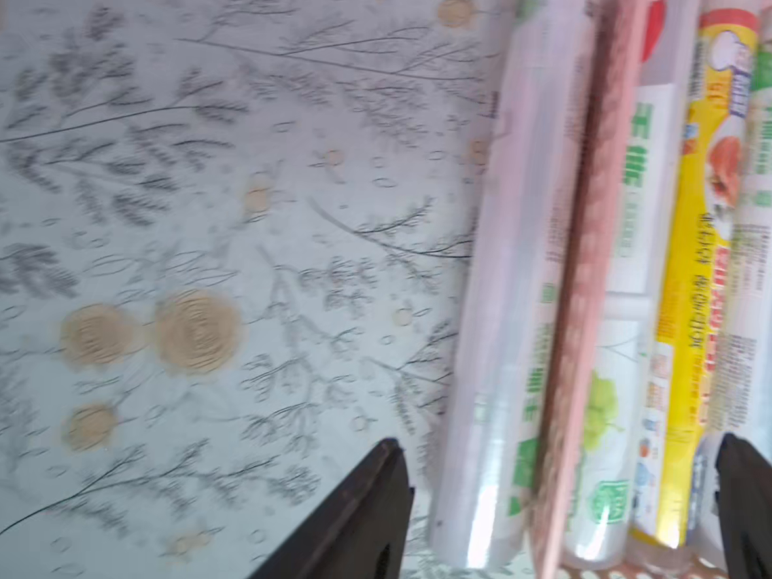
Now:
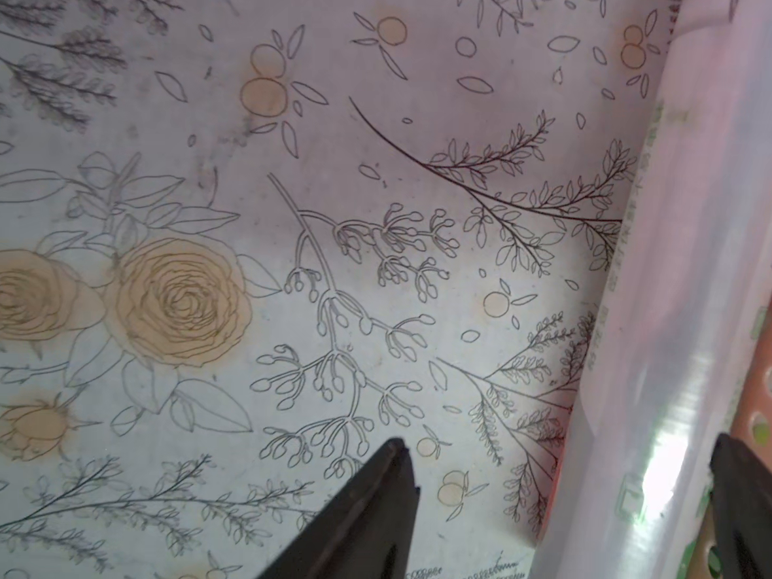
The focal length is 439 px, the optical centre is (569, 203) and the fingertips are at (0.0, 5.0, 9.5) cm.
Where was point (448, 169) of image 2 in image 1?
[369, 233]
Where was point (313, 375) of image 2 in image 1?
[280, 375]
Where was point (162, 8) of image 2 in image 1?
[202, 158]
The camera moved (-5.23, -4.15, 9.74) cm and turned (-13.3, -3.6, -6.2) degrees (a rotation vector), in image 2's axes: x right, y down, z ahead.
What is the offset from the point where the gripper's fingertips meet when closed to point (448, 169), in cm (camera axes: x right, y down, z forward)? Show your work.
In image 1: (369, 233)
Lens distortion: small, but non-square pixels can throw off triangulation
Depth ≈ 14.3 cm
Right of the camera = (x − centre x) × depth / focal length = (448 − 569) × 14.3 / 439 = -3.9 cm
Down from the camera = (y − centre y) × depth / focal length = (169 − 203) × 14.3 / 439 = -1.1 cm
Offset = (right, down, depth) − fingertips = (-3.9, -1.1, 14.3) − (0.0, 5.0, 9.5) = (-3.9, -6.1, 4.8) cm
If I closed now, would that point be between the fingertips? no
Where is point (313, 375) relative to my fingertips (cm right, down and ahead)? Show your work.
In image 1: (280, 375)
Lens distortion: small
Without the rotation = (280, 375) rotated by (13.3, 3.6, 6.2) degrees = (321, 234)
Shift in y = 234 − 375 = -141 px
Pixels from centre = 234 − 203 = 31 px
Depth = (focal length × move down − pixels from centre × move ahead) / shift = (439 × (-4.15) − 31 × 9.74) / (-141) = (-1821.85 − 301.94) / (-141) = -2123.79 / (-141) = 15.1 cm
Right of the camera ≈ -8.9 cm
Down from the camera ≈ 5.5 cm
Offset = (right, down, depth) − fingertips = (-8.9, 5.5, 15.1) − (0.0, 5.0, 9.5) = (-8.9, 0.5, 5.6) cm
If I closed now, would that point be between the fingertips? no
